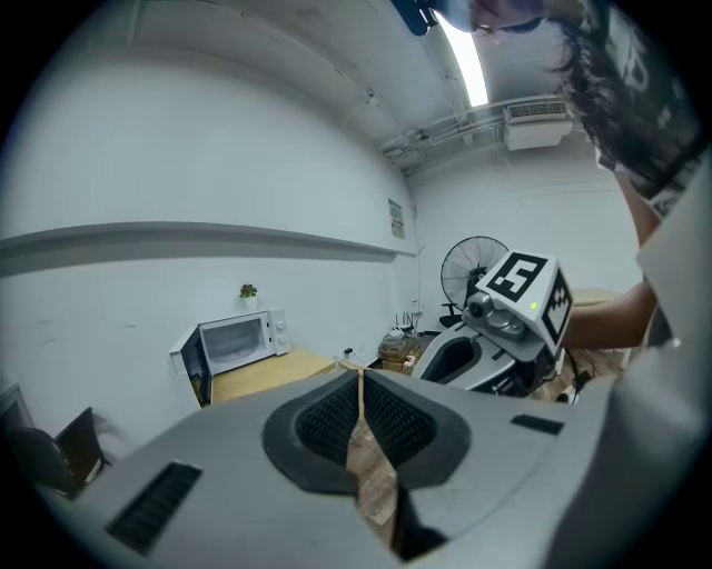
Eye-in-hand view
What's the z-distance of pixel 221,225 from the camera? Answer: The z-distance from the camera to pixel 221,225 is 0.77 m.
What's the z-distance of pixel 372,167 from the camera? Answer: The z-distance from the camera to pixel 372,167 is 2.00 m.
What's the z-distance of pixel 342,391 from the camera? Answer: The z-distance from the camera to pixel 342,391 is 0.08 m.
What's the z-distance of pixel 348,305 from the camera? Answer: The z-distance from the camera to pixel 348,305 is 1.70 m.
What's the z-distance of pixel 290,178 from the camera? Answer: The z-distance from the camera to pixel 290,178 is 1.11 m.
